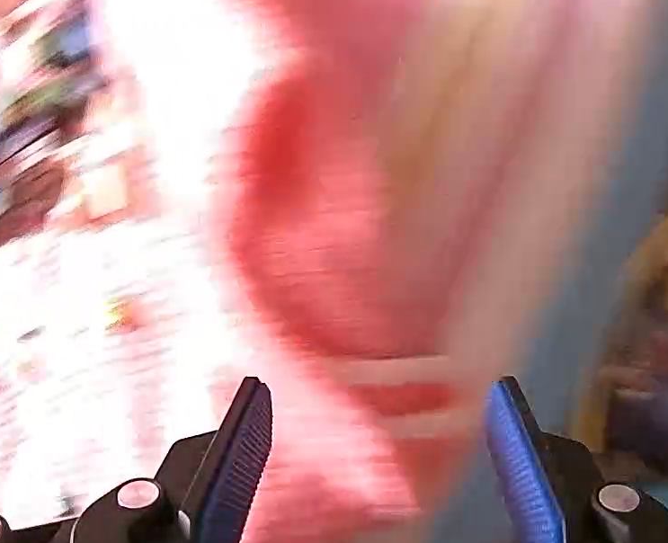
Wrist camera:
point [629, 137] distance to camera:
8.5 in
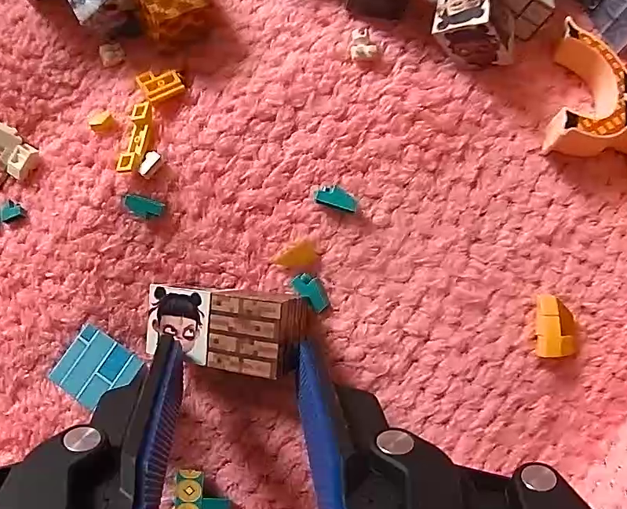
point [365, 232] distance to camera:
5.5 in
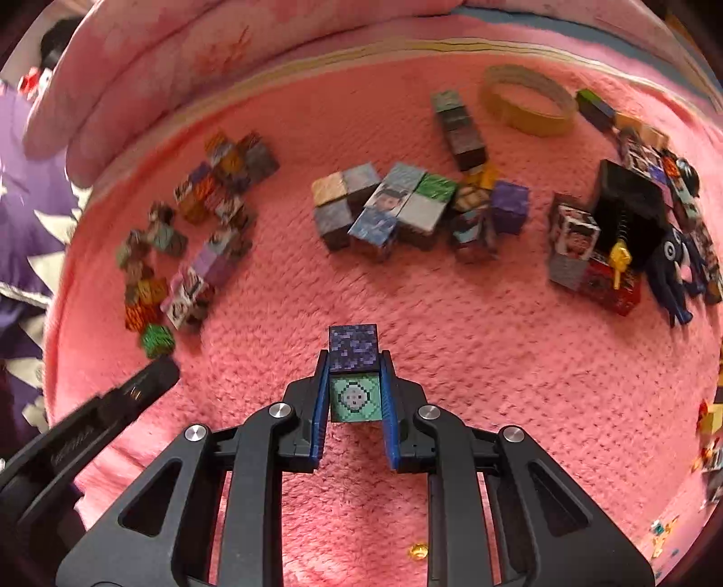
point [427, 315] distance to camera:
5.6 in
